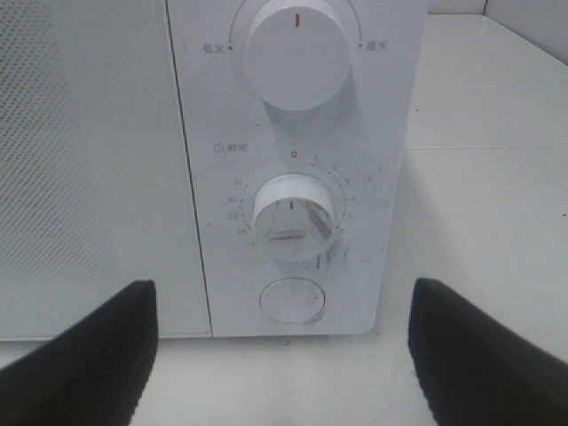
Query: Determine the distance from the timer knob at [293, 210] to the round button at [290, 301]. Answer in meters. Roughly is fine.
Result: 0.08
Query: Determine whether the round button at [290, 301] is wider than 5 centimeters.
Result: No.
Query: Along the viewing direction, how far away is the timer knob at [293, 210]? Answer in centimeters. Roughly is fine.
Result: 19
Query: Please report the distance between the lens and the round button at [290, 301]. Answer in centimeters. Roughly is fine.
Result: 24
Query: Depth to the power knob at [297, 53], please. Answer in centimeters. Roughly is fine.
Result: 15
